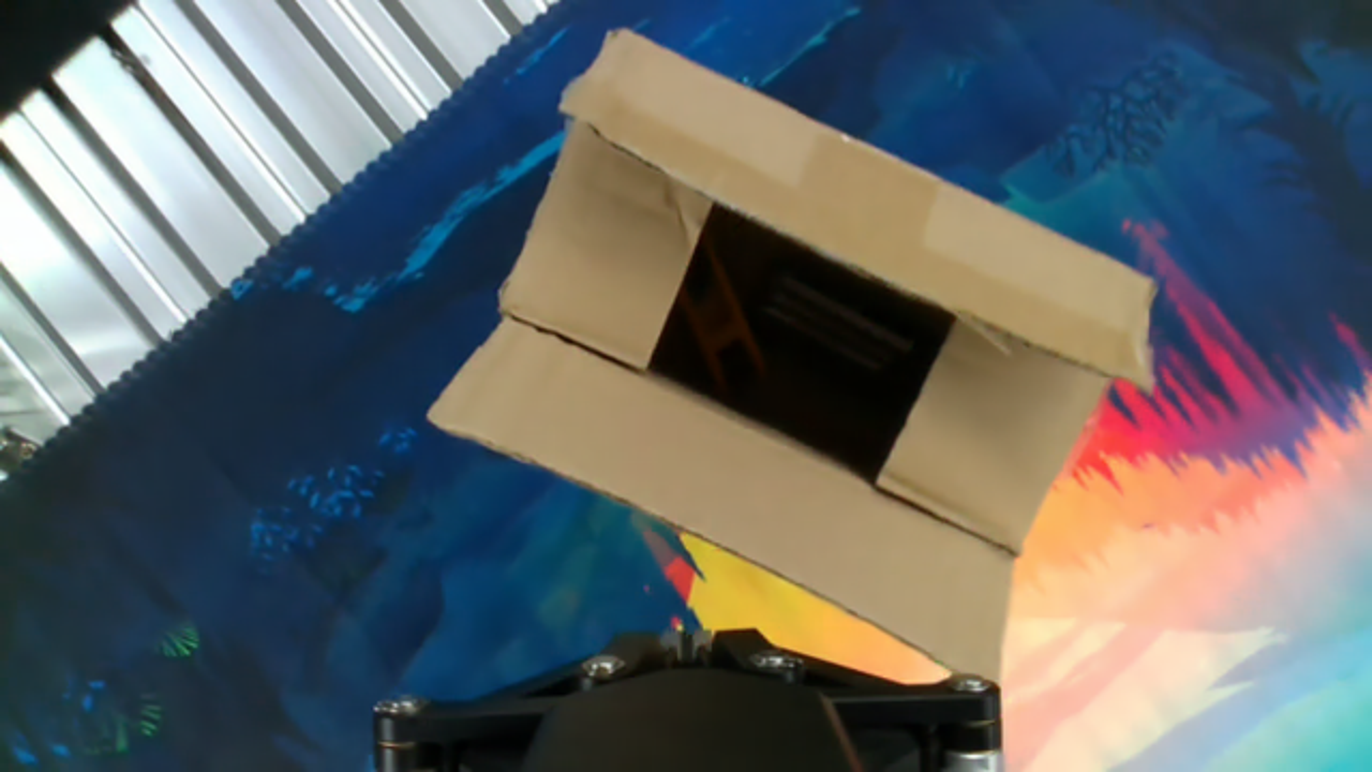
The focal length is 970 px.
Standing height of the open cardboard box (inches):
7
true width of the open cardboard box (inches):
6
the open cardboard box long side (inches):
8
